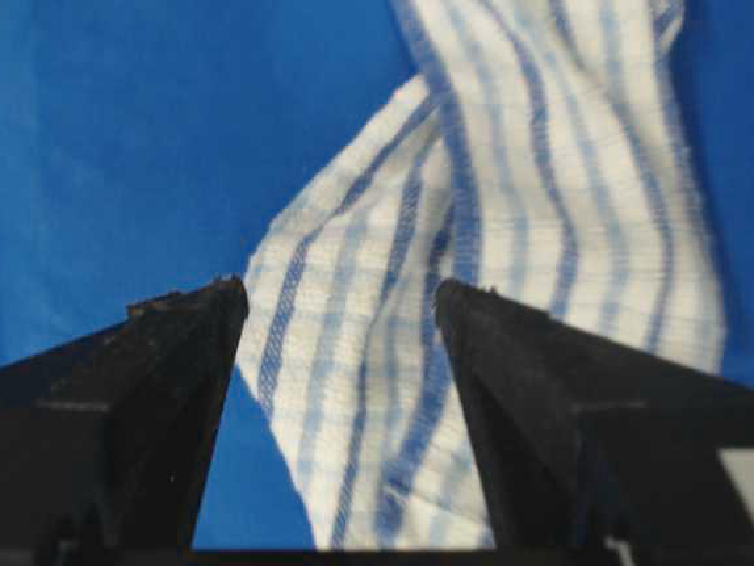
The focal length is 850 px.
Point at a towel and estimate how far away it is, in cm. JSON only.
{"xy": [503, 198], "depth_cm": 23.2}
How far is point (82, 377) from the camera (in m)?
0.09
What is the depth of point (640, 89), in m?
0.23
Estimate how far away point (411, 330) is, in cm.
23.6
